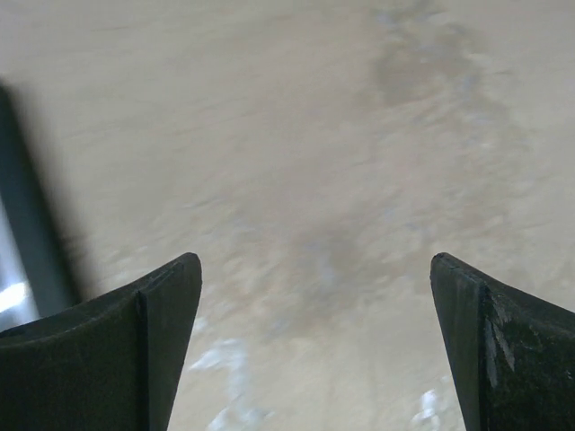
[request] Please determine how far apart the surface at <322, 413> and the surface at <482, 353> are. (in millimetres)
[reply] 151mm
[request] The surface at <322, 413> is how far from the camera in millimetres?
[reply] 224mm
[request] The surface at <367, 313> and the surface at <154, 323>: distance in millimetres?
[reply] 154mm
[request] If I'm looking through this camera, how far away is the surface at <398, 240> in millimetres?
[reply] 243mm
